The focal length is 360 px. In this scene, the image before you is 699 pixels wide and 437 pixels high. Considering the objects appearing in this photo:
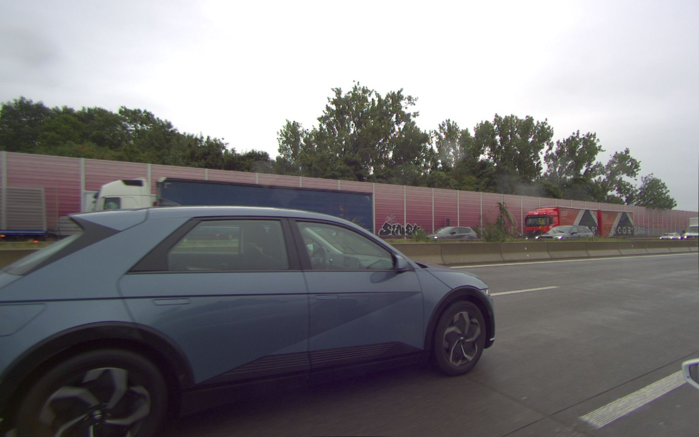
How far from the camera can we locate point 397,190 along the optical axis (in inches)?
1509

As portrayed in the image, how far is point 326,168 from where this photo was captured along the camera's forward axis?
1676 inches

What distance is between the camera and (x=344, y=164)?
42402 millimetres

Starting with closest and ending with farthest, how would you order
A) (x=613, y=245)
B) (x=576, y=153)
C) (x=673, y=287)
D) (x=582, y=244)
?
(x=673, y=287)
(x=582, y=244)
(x=613, y=245)
(x=576, y=153)

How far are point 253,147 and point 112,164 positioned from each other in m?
13.5

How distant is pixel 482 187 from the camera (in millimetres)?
46054

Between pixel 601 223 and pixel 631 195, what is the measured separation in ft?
121

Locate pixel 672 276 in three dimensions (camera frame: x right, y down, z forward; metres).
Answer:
(9.72, 1.61, 10.88)

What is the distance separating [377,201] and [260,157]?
16271 mm

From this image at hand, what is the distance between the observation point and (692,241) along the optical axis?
89.5 feet

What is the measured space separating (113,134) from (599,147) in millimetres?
91298

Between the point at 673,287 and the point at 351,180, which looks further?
the point at 351,180

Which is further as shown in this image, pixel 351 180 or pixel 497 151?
pixel 497 151

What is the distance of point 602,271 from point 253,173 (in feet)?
84.7

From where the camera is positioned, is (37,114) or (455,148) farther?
(455,148)

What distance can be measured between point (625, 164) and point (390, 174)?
177 feet

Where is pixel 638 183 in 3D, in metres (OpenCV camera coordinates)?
(56.76, -7.11, 70.96)

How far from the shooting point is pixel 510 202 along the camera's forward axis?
157 ft

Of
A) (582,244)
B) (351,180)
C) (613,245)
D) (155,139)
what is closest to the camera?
(582,244)

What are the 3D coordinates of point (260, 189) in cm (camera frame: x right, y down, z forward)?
(-560, -187, 2177)

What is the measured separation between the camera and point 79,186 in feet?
67.6

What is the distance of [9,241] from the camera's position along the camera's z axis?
2704mm

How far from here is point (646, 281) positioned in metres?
9.61
